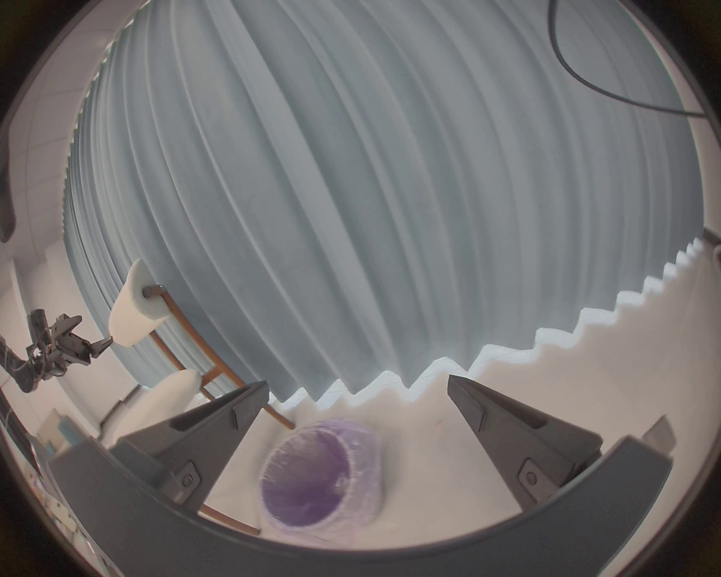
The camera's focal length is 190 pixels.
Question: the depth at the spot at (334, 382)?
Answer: 66.6 cm

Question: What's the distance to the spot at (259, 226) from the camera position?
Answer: 45.0 cm

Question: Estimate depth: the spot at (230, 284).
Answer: 53.9 cm

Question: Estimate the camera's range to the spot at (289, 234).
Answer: 48.3 cm

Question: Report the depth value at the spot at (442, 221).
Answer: 40.8 cm

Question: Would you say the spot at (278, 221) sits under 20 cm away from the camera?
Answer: no

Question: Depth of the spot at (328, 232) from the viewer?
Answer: 45.1 cm

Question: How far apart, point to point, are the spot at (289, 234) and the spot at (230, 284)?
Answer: 26.0 cm

